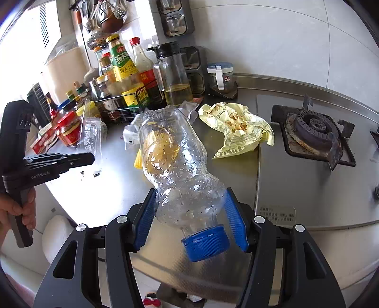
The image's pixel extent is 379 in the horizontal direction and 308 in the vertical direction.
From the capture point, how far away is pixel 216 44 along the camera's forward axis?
0.402m

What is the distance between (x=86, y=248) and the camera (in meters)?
0.044

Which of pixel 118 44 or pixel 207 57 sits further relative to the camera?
pixel 207 57

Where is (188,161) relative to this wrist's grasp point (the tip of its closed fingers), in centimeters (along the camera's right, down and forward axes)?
(-0.1, -3.2, -2.0)

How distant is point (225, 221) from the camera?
0.553 ft

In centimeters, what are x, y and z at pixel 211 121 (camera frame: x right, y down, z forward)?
(4.1, -6.3, 26.2)

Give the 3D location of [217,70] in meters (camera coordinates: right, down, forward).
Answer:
(0.081, -0.245, 0.362)

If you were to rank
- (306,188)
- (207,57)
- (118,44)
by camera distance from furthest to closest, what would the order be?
(207,57) → (118,44) → (306,188)

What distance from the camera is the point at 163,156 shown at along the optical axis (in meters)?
0.110

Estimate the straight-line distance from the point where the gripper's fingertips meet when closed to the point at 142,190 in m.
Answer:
0.128

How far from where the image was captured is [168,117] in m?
0.143

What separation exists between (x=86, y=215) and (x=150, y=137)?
0.216 metres

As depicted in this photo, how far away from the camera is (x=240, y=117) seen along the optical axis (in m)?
0.241

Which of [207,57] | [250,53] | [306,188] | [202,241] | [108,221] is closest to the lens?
[202,241]

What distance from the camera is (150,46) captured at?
36.5 cm

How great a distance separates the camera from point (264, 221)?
66mm

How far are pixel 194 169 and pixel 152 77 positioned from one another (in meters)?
0.384

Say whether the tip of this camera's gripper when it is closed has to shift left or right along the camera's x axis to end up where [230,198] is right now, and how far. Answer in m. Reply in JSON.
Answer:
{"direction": "right", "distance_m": 0.026}

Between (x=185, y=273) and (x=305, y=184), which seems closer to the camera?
(x=185, y=273)

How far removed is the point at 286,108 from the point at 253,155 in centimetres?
13.1

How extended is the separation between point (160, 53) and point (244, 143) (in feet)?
0.957

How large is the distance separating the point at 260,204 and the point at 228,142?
108 millimetres

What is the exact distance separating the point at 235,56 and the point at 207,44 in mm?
108

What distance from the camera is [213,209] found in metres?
0.089

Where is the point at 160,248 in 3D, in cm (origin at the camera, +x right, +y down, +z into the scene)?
(-3.6, 11.8, 15.6)

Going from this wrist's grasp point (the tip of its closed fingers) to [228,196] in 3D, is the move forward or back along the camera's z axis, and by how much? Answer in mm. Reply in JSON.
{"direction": "back", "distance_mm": 35}
